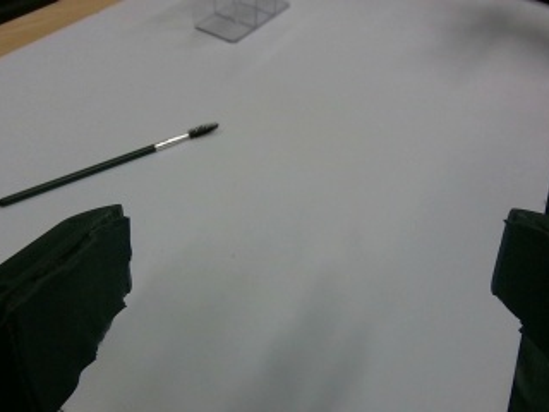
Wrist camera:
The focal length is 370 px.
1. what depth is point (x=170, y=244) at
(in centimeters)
Maybe 25.1 cm.
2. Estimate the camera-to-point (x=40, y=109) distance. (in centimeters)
Maybe 32.7 cm.
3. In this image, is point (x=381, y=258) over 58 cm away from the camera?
No
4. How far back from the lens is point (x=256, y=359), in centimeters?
I'd say 21.0 cm.
